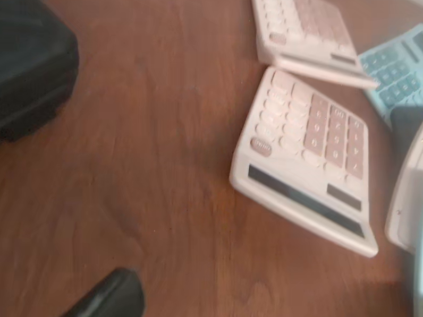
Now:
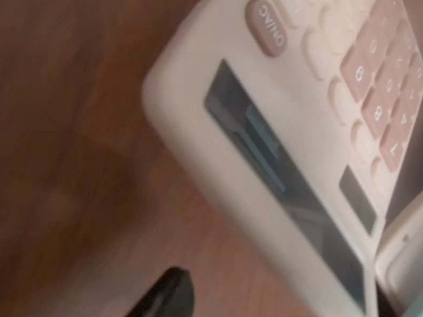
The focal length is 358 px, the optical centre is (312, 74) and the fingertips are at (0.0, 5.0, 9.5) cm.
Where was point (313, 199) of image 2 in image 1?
[318, 202]
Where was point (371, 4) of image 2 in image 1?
[307, 110]
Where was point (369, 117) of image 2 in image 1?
[331, 158]
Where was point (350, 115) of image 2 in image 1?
[319, 162]
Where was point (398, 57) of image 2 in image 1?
[336, 124]
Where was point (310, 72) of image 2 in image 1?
[288, 153]
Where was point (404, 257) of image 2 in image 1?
[404, 223]
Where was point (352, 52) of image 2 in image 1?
[306, 136]
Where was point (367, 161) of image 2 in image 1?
[340, 178]
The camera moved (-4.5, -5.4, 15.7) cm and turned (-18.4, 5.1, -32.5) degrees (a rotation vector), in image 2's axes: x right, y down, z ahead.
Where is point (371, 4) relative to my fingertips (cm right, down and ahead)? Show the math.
In image 1: (307, 110)
Lens distortion: small
Without the rotation = (307, 110) rotated by (18.4, -5.1, 32.5) degrees = (290, -18)
Disparity in x = 290 − 371 = -81 px
Pixels from centre = 290 − 312 = -22 px
Depth = (focal length × move right − pixels from centre × move ahead) / disparity = (358 × (-4.5) − (-22) × 15.7) / (-81) = (-1611 − (-345.4)) / (-81) = -1265.6 / (-81) = 15.6 cm
Right of the camera ≈ 2.6 cm
Down from the camera ≈ -2.8 cm
From the fingertips = (right, down, depth) − fingertips = (2.6, -2.8, 15.6) − (0.0, 5.0, 9.5) = (2.6, -7.8, 6.1) cm
Between the fingers? no
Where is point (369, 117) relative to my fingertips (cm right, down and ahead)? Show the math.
In image 1: (331, 158)
Lens distortion: small
Without the rotation = (331, 158) rotated by (18.4, -5.1, 32.5) degrees = (285, 36)
Disparity in x = 285 − 369 = -84 px
Pixels from centre = 285 − 312 = -27 px
Depth = (focal length × move right − pixels from centre × move ahead) / disparity = (358 × (-4.5) − (-27) × 15.7) / (-84) = (-1611 − (-423.9)) / (-84) = -1187.1 / (-84) = 14.1 cm
Right of the camera = (x − centre x) × depth / focal length = (369 − 312) × 14.1 / 358 = 2.2 cm
Down from the camera = (y − centre y) × depth / focal length = (117 − 74) × 14.1 / 358 = 1.7 cm
From the fingertips = (right, down, depth) − fingertips = (2.2, 1.7, 14.1) − (0.0, 5.0, 9.5) = (2.2, -3.3, 4.6) cm
Between the fingers? no
